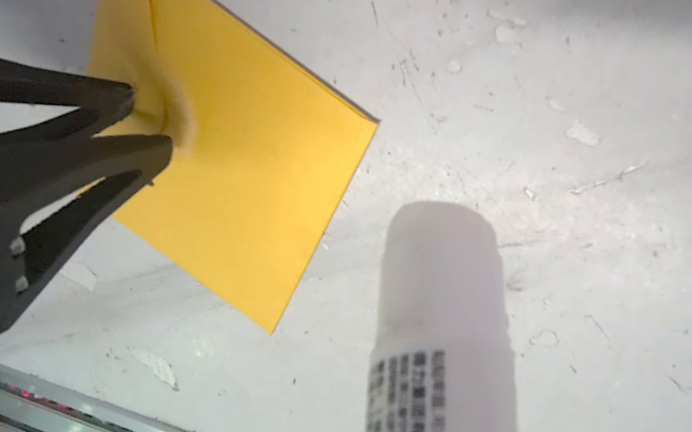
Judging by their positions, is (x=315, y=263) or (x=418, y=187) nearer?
(x=418, y=187)

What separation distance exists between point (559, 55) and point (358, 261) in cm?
10.4

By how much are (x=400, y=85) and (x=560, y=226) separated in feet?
0.222

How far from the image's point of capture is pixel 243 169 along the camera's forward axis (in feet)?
0.762

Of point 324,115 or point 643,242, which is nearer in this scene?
point 643,242

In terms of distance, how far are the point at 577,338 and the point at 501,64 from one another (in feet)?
0.308

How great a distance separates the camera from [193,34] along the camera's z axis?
21.7 cm

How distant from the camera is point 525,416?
8.68 inches

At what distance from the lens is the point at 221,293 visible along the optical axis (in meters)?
0.267

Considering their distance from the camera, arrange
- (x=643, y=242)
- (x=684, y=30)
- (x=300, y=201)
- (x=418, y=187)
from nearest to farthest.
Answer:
1. (x=684, y=30)
2. (x=643, y=242)
3. (x=418, y=187)
4. (x=300, y=201)

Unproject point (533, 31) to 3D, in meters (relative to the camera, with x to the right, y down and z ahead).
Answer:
(0.055, -0.050, 0.164)

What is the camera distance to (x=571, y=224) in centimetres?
18.1

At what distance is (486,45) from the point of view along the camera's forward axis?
0.562ft

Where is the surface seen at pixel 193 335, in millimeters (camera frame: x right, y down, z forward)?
(-69, 52, 288)

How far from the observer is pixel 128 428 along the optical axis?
0.349 meters

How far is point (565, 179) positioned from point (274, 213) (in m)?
0.113

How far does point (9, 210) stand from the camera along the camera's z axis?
175mm

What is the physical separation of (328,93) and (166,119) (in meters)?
0.073

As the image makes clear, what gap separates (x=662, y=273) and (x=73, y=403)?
0.326 metres

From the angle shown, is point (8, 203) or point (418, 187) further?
point (418, 187)

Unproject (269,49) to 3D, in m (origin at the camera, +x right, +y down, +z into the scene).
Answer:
(-0.024, -0.053, 0.205)

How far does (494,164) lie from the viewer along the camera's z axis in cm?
18.5

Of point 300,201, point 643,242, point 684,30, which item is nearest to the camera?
point 684,30
